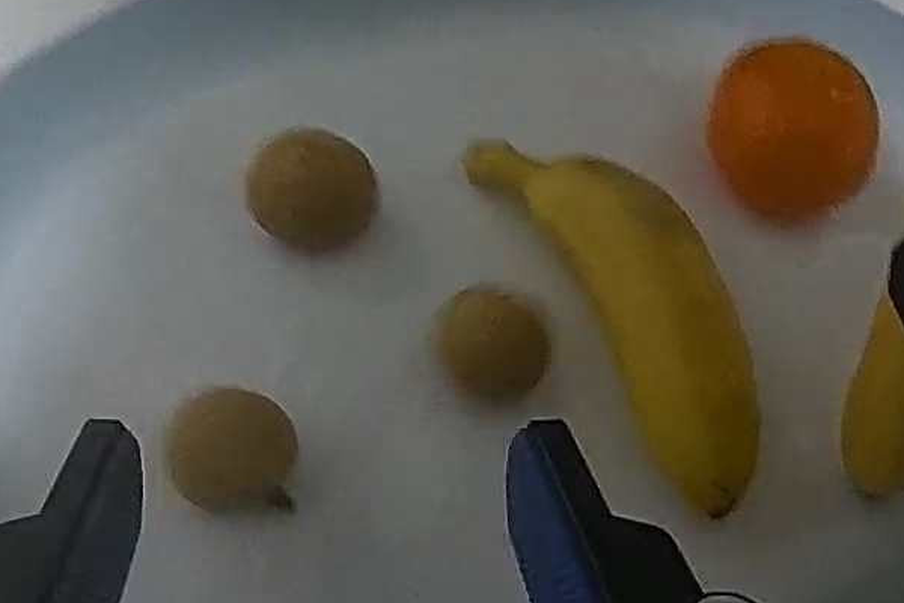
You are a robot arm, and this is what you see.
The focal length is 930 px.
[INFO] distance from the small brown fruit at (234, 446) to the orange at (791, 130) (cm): 14.5
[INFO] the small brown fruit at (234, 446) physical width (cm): 2.4
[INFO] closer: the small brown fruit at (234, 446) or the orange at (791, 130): small brown fruit
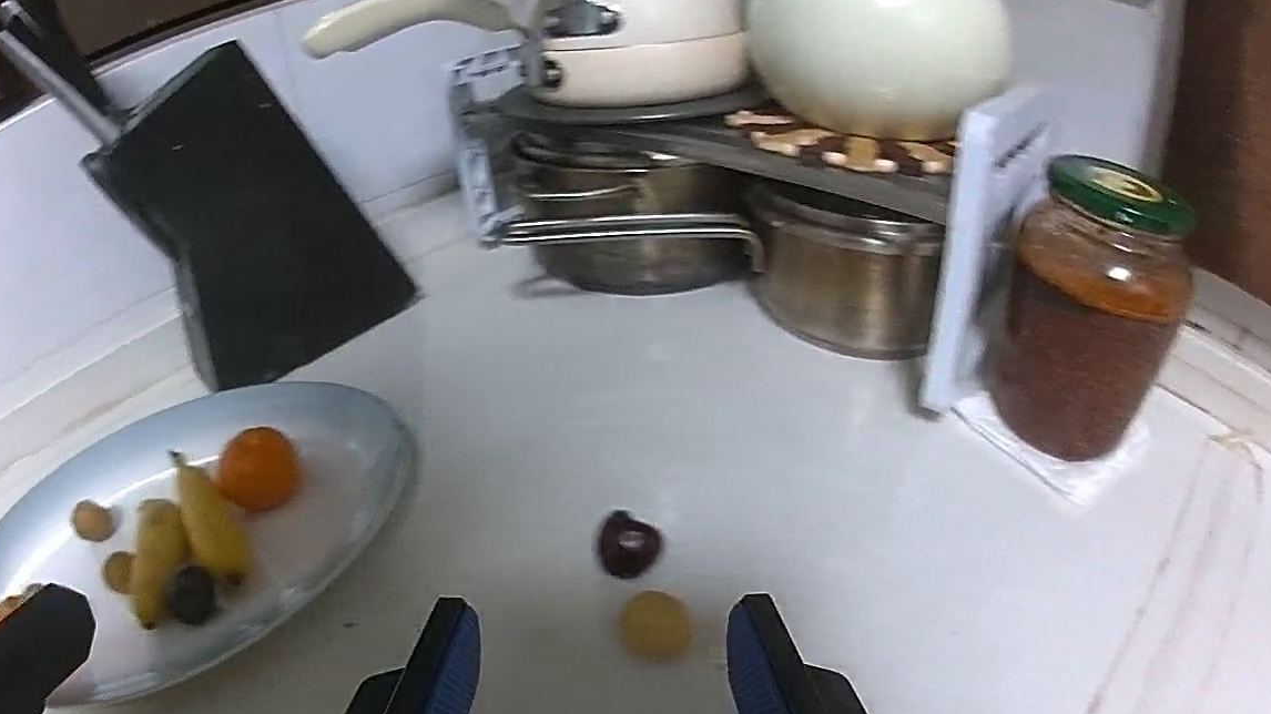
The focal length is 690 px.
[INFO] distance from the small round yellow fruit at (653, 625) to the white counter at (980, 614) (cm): 14.1
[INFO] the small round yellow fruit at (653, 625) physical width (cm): 2.8
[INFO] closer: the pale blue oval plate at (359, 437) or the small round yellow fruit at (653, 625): small round yellow fruit
